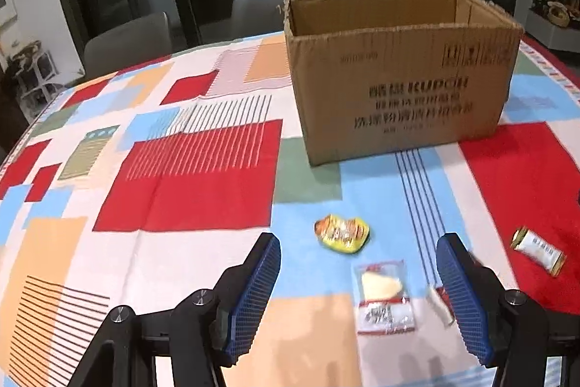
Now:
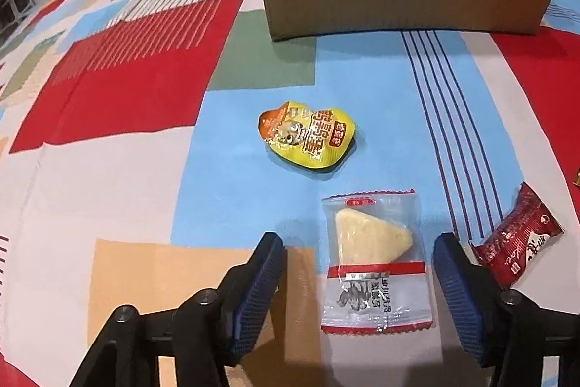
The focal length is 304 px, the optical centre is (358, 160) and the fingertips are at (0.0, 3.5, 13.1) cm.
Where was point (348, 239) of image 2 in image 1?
[368, 287]
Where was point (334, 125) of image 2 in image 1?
[357, 227]
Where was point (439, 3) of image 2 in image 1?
[419, 132]
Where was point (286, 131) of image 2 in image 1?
[331, 232]
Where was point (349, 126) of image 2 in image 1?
[365, 227]
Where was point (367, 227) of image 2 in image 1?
[378, 280]
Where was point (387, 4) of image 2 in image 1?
[384, 138]
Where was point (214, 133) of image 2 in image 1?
[284, 233]
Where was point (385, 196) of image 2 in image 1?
[387, 265]
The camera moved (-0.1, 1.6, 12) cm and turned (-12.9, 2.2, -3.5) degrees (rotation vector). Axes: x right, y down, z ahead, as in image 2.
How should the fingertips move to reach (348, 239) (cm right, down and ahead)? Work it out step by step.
In image 1: (368, 287)
Lens distortion: too large to triangulate
Depth ≈ 12.1 cm
Right of the camera = (x − centre x) × depth / focal length = (348 − 358) × 12.1 / 304 = -0.4 cm
Down from the camera = (y − centre y) × depth / focal length = (239 − 160) × 12.1 / 304 = 3.1 cm
Offset = (right, down, depth) − fingertips = (-0.4, 3.1, 12.1) − (0.0, 3.5, 13.1) = (-0.4, -0.4, -1.0) cm
Between the fingers? yes
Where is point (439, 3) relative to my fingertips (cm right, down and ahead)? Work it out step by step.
In image 1: (419, 132)
Lens distortion: too large to triangulate
Depth ≈ 19.5 cm
Right of the camera ≈ 5.9 cm
Down from the camera ≈ -11.4 cm
Offset = (right, down, depth) − fingertips = (5.9, -11.4, 19.5) − (0.0, 3.5, 13.1) = (5.9, -14.9, 6.4) cm
Between the fingers? no
